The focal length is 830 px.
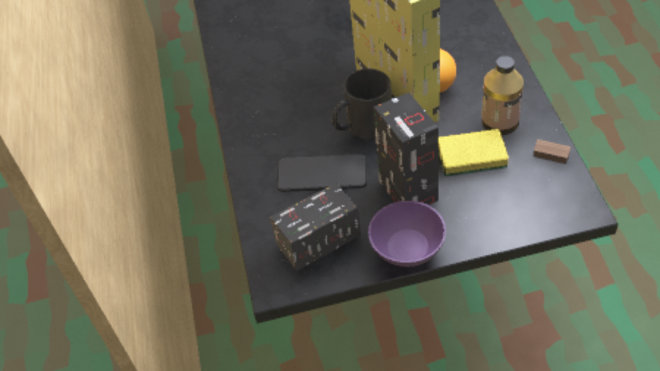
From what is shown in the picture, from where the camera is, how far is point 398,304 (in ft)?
6.791

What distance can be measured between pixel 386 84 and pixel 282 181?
9.81 inches

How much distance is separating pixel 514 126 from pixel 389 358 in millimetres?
752

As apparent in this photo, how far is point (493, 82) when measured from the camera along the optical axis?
1.398 m

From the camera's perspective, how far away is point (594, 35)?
8.724 feet

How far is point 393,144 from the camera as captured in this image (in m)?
1.275

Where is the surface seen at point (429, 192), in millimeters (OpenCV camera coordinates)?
(161, 12, 1354)

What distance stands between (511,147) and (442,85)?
173mm

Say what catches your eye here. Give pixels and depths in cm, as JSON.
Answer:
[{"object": "box", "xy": [407, 150], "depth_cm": 125.3}, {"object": "bottle", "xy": [502, 97], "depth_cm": 139.8}, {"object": "bowl", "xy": [407, 233], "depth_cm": 134.0}]

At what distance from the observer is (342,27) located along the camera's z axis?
1.699m

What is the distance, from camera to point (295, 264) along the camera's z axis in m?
1.306

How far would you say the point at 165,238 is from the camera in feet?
6.375

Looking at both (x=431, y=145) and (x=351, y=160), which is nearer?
(x=431, y=145)

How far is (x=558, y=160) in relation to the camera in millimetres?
1409

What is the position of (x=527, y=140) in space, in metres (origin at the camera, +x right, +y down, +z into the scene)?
(0.349, -0.081, 1.454)

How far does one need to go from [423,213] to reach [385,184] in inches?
3.91
